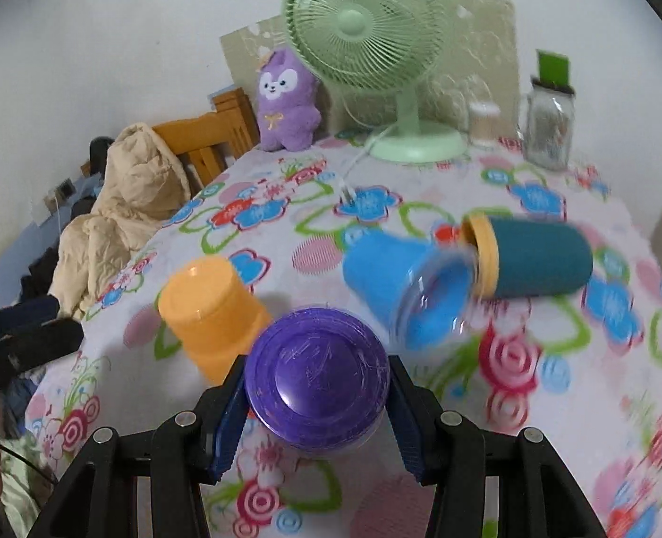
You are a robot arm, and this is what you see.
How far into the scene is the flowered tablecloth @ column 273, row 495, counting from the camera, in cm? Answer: 13.0 centimeters
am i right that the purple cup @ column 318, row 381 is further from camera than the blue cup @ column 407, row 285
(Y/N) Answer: N
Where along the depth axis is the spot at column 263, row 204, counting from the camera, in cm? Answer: 38.1 centimeters
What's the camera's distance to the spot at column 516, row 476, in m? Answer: 0.050 meters
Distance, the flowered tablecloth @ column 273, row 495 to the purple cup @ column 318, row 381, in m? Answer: 0.104 meters
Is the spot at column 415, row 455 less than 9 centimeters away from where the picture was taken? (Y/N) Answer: Y
